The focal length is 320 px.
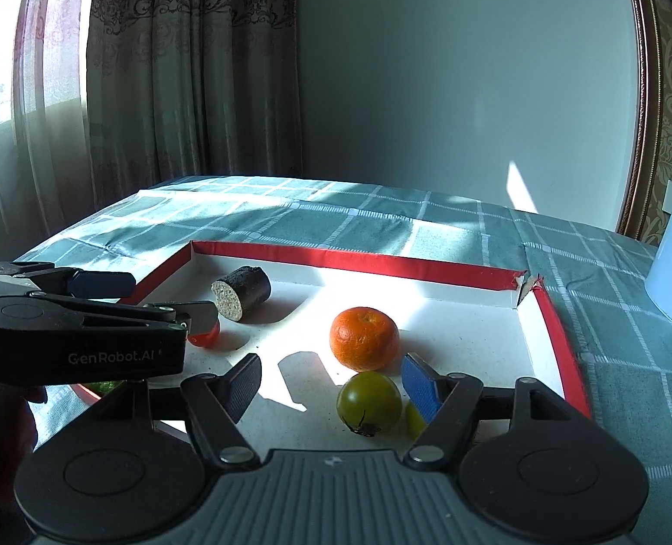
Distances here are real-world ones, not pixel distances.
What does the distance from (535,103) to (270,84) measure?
0.93m

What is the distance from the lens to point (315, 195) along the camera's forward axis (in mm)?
525

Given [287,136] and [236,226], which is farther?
[287,136]

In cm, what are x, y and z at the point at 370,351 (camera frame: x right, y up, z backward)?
(2.1, -4.6, -18.6)

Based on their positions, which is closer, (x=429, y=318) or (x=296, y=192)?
(x=429, y=318)

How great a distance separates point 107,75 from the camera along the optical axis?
24.89 inches

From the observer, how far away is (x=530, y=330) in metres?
0.22

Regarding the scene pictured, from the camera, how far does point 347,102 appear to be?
3.592 ft

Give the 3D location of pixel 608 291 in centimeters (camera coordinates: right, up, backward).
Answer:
(31.6, -1.9, -27.6)

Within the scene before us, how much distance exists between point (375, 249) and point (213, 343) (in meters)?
0.21

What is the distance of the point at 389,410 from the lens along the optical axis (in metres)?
0.15

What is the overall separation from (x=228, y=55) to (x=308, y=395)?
3.542 ft

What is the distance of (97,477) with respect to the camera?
38 millimetres

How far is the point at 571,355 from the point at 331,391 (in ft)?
0.51

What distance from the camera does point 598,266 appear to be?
0.33 m

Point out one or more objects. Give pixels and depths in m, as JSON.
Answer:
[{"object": "orange", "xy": [364, 338], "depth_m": 0.187}, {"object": "red-rimmed tray", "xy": [565, 349], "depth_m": 0.165}, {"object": "dark cut roll", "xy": [243, 291], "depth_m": 0.230}, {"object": "green tomato", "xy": [369, 403], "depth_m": 0.149}]

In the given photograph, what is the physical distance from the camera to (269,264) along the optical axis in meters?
0.29

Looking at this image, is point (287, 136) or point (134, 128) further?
point (287, 136)
